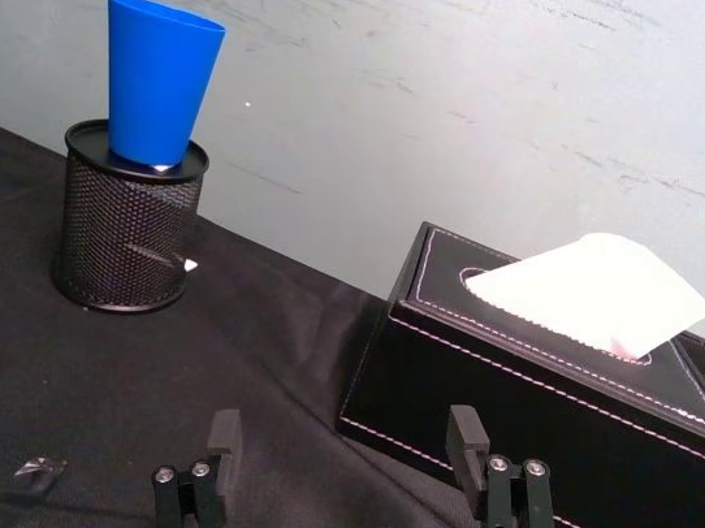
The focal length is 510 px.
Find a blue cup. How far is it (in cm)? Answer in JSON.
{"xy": [165, 47], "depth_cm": 25.8}
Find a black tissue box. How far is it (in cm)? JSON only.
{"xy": [627, 432], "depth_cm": 24.0}
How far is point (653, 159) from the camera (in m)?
0.558
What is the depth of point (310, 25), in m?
0.629
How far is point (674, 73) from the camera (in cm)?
52.3
